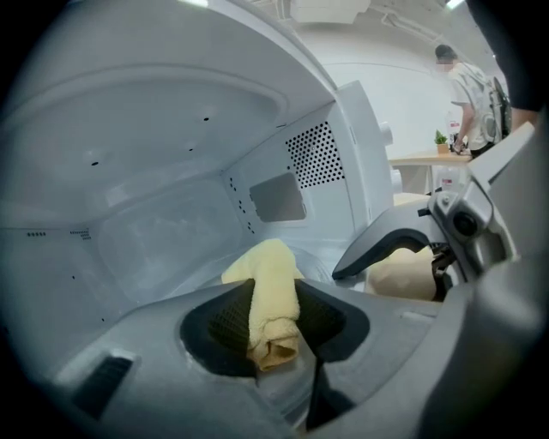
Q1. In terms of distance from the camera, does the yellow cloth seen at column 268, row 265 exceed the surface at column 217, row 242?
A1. no

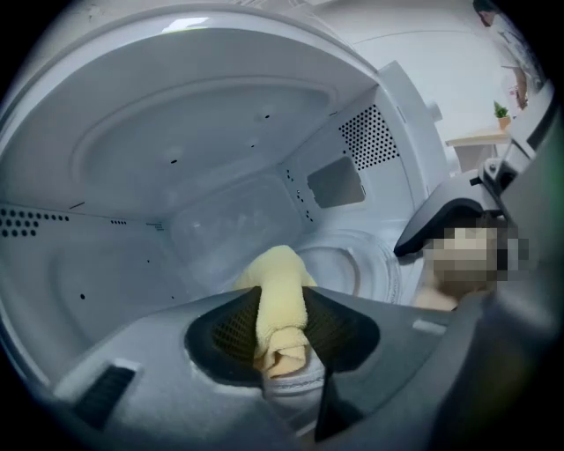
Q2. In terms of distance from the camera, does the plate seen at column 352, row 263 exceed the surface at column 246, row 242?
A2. no

